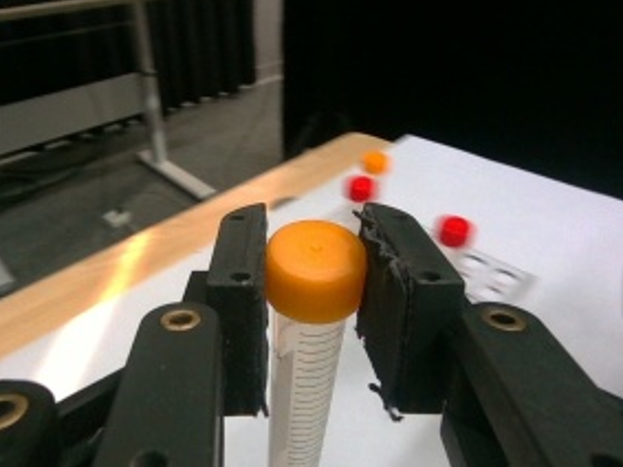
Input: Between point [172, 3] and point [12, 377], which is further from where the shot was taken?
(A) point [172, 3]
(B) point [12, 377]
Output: A
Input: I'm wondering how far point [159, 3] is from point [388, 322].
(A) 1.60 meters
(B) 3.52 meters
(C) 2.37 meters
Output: C
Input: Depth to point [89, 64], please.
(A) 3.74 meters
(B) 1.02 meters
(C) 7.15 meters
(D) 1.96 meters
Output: D
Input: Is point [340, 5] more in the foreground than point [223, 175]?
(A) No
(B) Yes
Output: B
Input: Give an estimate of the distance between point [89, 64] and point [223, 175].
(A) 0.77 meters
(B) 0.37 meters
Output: A
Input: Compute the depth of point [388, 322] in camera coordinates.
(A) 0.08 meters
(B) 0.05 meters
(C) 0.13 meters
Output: A
